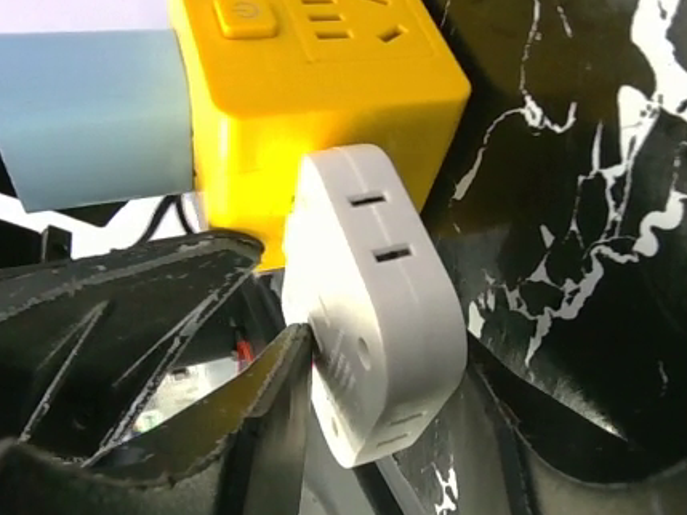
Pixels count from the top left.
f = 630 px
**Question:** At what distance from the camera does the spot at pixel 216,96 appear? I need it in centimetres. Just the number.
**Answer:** 12.6

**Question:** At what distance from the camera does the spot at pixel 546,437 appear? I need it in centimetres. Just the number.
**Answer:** 8.0

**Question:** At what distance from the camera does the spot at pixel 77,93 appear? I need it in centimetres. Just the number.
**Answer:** 14.1

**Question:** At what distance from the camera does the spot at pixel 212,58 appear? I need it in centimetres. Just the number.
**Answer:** 13.2

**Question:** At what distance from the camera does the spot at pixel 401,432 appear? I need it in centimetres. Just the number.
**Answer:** 12.5

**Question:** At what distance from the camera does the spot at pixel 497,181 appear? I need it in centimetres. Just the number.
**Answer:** 14.2

